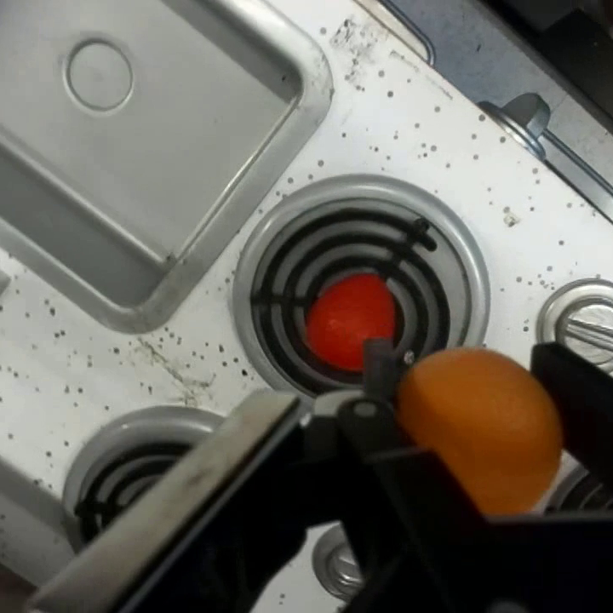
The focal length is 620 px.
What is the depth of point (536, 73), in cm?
84.0
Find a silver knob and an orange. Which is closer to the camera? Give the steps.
Silver knob: at (591, 316), depth ≈ 33.4 cm
Orange: at (478, 414), depth ≈ 13.3 cm
Comparison: 13.3 < 33.4
Closer: orange
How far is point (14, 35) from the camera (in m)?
0.370
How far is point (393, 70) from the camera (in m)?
0.308
